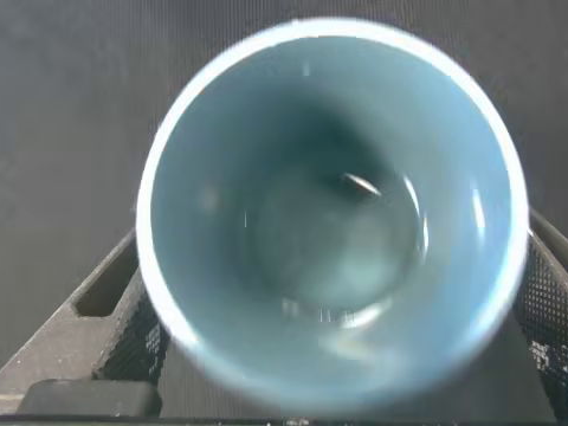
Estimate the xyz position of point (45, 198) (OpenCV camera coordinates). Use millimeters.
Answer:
(-108, -7, 183)

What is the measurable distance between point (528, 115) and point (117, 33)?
0.636ft

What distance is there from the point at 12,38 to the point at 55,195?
82 mm

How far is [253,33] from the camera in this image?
0.181 m

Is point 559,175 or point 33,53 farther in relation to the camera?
point 33,53

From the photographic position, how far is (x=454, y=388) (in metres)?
0.156

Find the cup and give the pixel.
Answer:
(330, 107)

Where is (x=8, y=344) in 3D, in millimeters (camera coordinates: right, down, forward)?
(-121, 58, 178)

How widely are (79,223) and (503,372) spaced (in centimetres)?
19.7

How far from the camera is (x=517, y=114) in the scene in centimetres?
16.3

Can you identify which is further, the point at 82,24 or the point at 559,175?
the point at 82,24

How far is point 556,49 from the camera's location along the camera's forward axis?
0.163 metres

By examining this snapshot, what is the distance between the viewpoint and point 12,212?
18.4 centimetres

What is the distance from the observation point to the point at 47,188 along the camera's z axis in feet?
0.601

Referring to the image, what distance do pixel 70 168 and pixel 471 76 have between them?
18.7 centimetres

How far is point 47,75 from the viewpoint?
0.191 metres

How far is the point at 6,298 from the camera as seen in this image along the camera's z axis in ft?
0.590

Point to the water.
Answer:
(347, 256)
